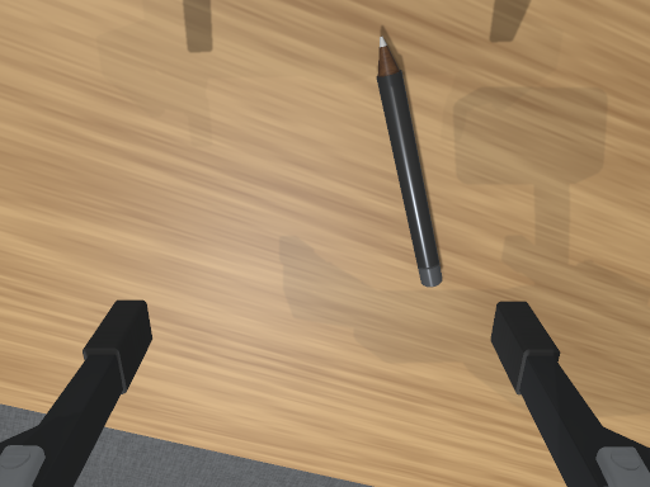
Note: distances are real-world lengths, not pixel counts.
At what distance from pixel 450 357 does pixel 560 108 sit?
0.460ft

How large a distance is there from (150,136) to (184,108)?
0.066ft

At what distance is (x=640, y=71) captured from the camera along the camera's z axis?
8.94 inches

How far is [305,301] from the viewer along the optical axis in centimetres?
26.7

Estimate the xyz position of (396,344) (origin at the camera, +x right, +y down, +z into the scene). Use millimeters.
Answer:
(39, 55, 282)

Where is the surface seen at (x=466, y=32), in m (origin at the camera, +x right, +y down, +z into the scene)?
(0.059, -0.088, 0.216)

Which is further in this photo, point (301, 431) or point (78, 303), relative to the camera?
point (301, 431)

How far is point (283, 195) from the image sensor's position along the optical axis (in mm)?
242

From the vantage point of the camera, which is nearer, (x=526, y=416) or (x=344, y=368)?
(x=344, y=368)

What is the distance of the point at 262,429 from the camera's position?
0.992 ft

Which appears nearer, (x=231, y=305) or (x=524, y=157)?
(x=524, y=157)

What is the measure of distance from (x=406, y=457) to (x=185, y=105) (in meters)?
0.240

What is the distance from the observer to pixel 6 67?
0.212 meters

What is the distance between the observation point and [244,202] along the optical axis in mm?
243

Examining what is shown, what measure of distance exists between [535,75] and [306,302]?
5.94 inches

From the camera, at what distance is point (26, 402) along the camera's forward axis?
285 millimetres

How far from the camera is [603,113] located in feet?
0.768

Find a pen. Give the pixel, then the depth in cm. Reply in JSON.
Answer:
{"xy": [408, 166], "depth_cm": 22.8}
